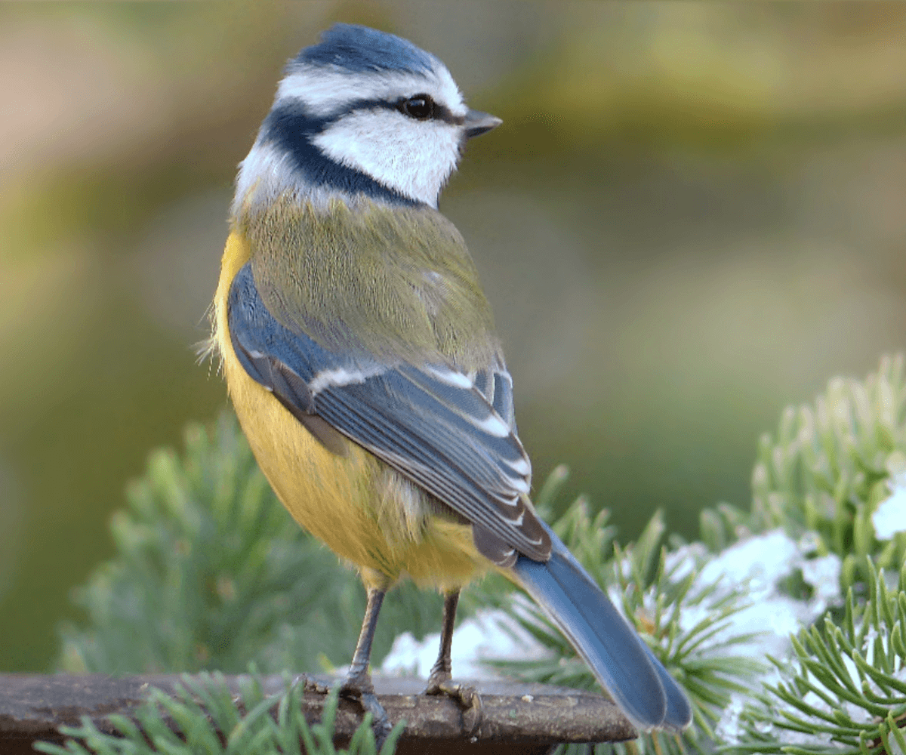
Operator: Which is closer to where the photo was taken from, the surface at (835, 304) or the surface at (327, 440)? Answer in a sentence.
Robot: In the depth comparison of the surface at (835, 304) and the surface at (327, 440), the closer one is the surface at (327, 440).
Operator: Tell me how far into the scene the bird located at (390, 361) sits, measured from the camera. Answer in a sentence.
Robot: Along the camera's viewing axis, the bird located at (390, 361) is 8.7 in out.
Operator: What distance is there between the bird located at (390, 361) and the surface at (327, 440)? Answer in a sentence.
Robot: The actual distance between the bird located at (390, 361) and the surface at (327, 440) is close to 0.6 in.
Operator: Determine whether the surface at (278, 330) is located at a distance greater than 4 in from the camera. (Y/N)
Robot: Y
